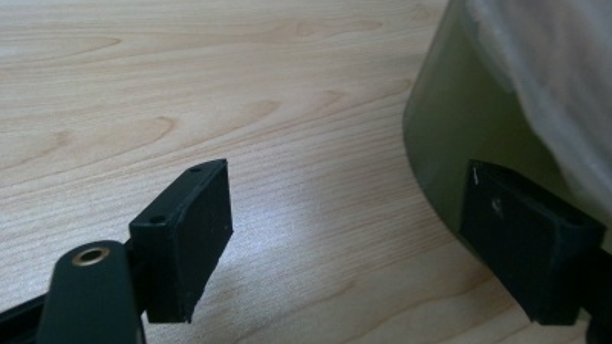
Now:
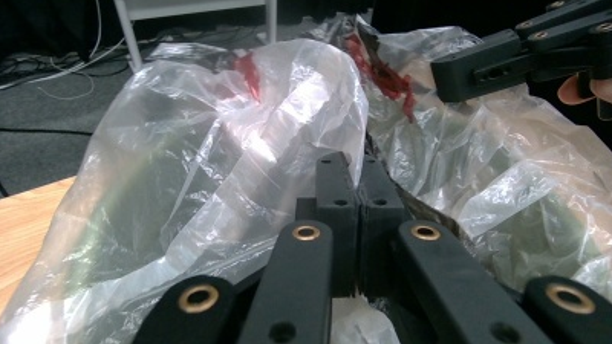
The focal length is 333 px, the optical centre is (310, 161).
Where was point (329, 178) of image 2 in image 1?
moved
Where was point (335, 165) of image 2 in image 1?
moved
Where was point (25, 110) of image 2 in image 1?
out of view
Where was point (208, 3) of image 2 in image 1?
out of view
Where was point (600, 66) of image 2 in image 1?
moved
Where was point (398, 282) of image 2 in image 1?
on the gripper
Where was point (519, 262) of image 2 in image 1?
out of view
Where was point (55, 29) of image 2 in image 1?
out of view
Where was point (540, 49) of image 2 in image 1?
moved
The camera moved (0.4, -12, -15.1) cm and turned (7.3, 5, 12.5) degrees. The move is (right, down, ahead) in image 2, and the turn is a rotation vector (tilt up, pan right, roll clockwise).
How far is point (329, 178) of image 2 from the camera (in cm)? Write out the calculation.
In image 1: it moved, so can't triangulate
Depth by eye ~ 9.3 cm
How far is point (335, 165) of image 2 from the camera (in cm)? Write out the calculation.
In image 1: it moved, so can't triangulate
Depth by eye ~ 10.2 cm
